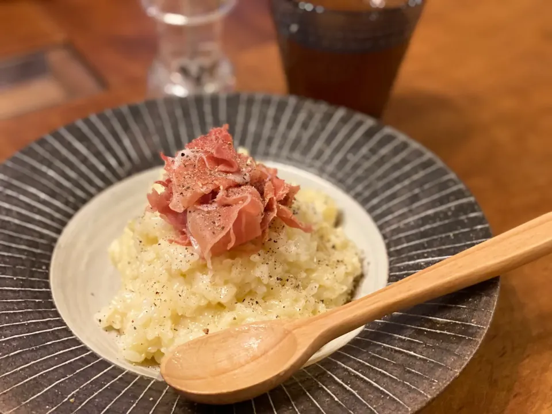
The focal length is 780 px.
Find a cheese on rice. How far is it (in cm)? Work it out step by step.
Position in the image: (232, 281)
Edges: (96, 315), (358, 251)
Size in the image = sqrt((358 - 96)**2 + (315 - 251)**2) = 270 px
Physical size ~ 12.0 cm
Depth = focal length * physical size / size in the image = 780 * 12.0 / 270 = 34.7 cm
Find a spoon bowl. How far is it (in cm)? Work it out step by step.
Position in the image: (236, 364)
Edges: (164, 379), (316, 349)
Size in the image = sqrt((316 - 164)**2 + (379 - 349)**2) = 155 px
Physical size ~ 6.0 cm
Depth = focal length * physical size / size in the image = 780 * 6.0 / 155 = 30.2 cm
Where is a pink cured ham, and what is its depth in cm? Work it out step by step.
Position in the image: (221, 196)
Edges: (157, 181), (310, 225)
Size in the image = sqrt((310 - 157)**2 + (225 - 181)**2) = 159 px
Physical size ~ 7.1 cm
Depth = focal length * physical size / size in the image = 780 * 7.1 / 159 = 34.8 cm
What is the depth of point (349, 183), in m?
0.403
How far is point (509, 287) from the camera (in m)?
0.372
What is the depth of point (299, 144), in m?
0.426
